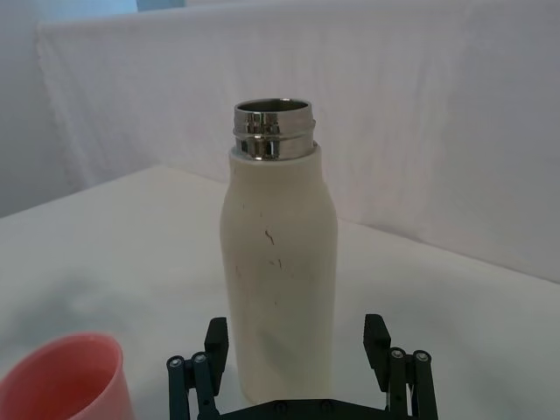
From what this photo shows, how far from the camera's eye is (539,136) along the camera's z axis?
13.01 inches

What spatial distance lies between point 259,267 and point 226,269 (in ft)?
0.106

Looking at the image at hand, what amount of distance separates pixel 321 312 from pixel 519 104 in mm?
293

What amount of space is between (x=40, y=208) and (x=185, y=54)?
0.369 m

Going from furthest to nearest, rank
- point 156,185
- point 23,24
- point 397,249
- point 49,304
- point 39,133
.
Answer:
point 39,133
point 23,24
point 156,185
point 397,249
point 49,304

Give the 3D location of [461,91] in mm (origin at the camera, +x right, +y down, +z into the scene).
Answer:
(185, -129, 355)

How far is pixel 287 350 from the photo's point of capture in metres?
0.201

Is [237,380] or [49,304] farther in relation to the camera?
[49,304]

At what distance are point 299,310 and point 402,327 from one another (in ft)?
0.623

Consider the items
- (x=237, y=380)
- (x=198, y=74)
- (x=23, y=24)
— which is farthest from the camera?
(x=23, y=24)

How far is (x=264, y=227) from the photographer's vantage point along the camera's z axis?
0.166 metres

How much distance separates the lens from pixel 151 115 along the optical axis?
699 millimetres

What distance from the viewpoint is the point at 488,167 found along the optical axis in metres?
0.370

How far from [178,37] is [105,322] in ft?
1.494

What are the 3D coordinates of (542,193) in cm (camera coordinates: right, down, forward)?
(26.7, -2.2, 35.0)

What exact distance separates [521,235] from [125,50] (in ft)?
2.366

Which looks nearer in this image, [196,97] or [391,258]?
[391,258]

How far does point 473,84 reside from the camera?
34.6cm

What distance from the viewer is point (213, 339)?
0.507 ft

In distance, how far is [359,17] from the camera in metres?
0.384

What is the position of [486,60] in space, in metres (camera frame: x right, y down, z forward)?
(0.197, -0.150, 0.330)

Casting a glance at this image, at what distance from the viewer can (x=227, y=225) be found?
0.589 feet
